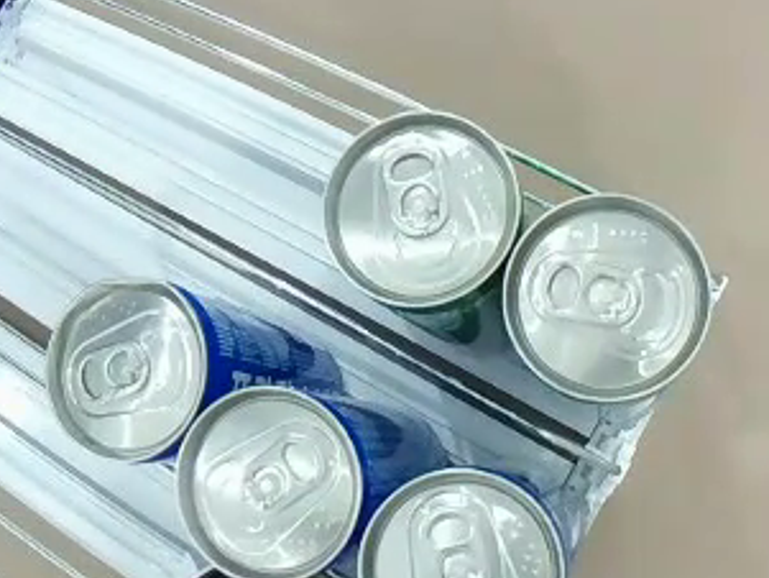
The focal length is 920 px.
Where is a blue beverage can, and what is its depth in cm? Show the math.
Pixel: (287, 471)
Edge pixels: (230, 395), (358, 538)
Size in pixels = √((358 - 230)² + (538 - 395)²) = 192 px
True size ≈ 5.1 cm
Distance from the camera = focal length · true size / size in pixels = 920 · 5.1 / 192 = 24.4 cm
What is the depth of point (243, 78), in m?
0.392
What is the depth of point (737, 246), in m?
0.357
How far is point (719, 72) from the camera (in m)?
0.361
